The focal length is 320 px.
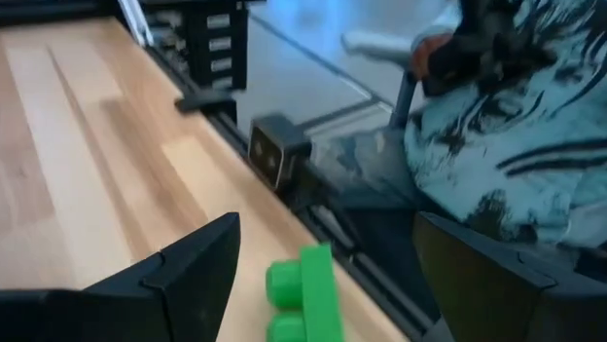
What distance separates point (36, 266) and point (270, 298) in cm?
14.9

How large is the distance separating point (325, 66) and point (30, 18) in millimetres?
2052

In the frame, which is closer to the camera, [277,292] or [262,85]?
[277,292]

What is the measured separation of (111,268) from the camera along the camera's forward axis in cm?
19.7

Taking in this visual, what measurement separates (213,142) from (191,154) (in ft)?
0.08

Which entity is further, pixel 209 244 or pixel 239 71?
pixel 239 71

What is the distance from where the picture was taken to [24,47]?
38.9 cm

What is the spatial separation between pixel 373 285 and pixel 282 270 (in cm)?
6.8

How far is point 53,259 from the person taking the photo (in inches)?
7.77

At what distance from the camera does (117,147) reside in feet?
0.92

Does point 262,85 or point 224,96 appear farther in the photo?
point 262,85

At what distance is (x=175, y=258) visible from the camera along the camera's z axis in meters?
0.07

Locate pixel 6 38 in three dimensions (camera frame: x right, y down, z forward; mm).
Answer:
(-380, -169, 400)

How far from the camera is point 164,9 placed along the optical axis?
51.6 centimetres

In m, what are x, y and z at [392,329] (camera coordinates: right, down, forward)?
(0.054, 0.096, 0.189)

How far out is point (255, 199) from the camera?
253 mm

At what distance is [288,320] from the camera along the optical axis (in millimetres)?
160
